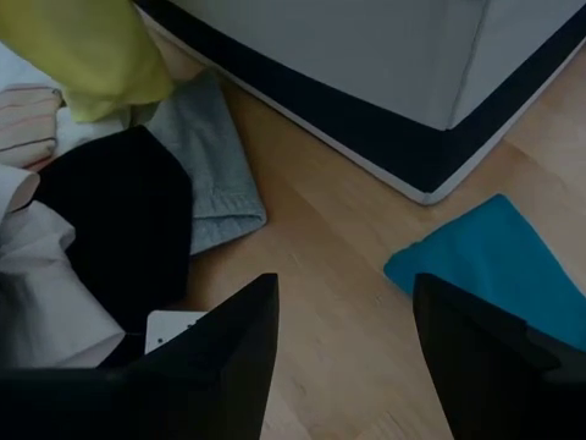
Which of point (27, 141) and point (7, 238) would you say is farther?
point (27, 141)

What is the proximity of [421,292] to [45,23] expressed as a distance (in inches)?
9.44

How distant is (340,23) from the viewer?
16.3 centimetres

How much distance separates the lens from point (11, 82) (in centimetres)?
38.5

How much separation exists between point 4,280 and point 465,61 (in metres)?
0.249

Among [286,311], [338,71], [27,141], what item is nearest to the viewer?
[338,71]

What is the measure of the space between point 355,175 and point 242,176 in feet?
0.258

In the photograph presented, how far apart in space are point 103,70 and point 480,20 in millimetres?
217

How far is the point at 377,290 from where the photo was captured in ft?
0.762

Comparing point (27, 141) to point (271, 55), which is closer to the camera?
point (271, 55)

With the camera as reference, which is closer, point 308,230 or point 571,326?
point 571,326

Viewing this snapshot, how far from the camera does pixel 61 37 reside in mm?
225

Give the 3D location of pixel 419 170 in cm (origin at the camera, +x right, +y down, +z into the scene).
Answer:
(6.9, -2.7, 21.4)

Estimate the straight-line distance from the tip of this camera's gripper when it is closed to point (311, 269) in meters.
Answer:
0.138

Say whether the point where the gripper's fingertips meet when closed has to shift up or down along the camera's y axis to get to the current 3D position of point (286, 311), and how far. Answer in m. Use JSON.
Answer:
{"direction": "down", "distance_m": 0.035}

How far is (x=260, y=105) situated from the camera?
32.1 cm

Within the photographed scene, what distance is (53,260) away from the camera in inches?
8.57

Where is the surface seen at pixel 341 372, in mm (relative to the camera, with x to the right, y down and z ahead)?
(26, 83, 214)

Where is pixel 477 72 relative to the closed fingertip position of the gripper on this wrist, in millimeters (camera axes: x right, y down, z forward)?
(57, -76, 41)

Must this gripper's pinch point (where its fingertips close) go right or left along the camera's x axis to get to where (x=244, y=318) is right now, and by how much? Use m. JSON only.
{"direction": "left", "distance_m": 0.024}

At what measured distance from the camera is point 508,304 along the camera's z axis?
0.641 feet

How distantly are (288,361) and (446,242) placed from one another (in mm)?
109

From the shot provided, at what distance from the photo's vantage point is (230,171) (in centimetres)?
27.3

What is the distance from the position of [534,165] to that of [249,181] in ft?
0.619

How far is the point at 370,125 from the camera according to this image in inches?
8.33

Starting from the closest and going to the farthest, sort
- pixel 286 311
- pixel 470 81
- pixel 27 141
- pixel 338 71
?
pixel 470 81
pixel 338 71
pixel 286 311
pixel 27 141

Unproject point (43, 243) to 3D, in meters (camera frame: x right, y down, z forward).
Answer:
(-0.139, 0.013, 0.224)
